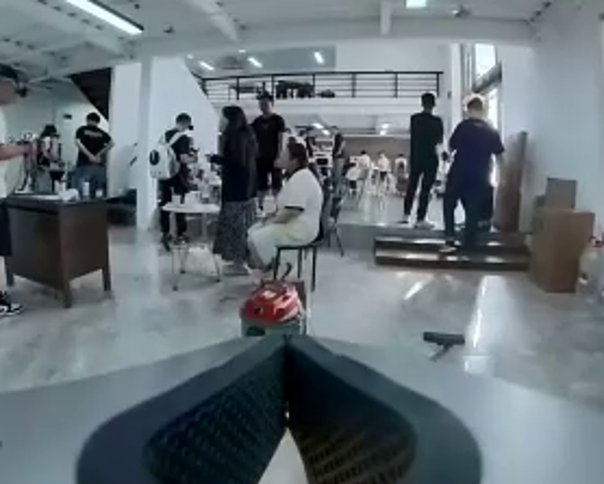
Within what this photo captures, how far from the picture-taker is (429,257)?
337.2 cm

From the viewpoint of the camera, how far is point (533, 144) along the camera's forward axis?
345.5 cm

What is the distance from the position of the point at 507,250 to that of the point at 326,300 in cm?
225.5

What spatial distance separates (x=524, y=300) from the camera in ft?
8.11

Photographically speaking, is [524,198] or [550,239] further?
[524,198]

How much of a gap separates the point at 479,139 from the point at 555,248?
1240 mm

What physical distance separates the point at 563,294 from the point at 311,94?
425.7 cm

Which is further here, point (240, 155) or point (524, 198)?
point (524, 198)

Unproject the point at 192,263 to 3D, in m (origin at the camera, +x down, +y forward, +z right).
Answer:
(0.242, 3.250, -1.103)

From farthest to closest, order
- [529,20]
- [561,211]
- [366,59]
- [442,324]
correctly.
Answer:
[366,59] > [529,20] > [561,211] > [442,324]

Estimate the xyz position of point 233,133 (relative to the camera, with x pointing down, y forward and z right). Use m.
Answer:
(-0.854, 2.463, -0.547)

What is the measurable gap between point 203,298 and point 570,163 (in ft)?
12.26

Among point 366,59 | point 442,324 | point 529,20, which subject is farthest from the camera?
point 366,59

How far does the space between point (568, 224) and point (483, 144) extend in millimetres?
1096

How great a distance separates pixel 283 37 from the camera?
11.491ft

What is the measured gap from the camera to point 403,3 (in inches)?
110.96

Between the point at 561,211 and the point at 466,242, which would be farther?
the point at 466,242

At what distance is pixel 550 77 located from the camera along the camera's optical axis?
2.90 m

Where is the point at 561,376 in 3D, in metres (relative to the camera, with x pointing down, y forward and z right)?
(0.773, 1.495, 1.365)

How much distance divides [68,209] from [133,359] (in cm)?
111.5

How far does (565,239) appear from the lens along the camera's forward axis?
2.46m

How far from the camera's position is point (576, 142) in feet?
8.76

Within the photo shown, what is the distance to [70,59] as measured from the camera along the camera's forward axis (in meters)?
3.91
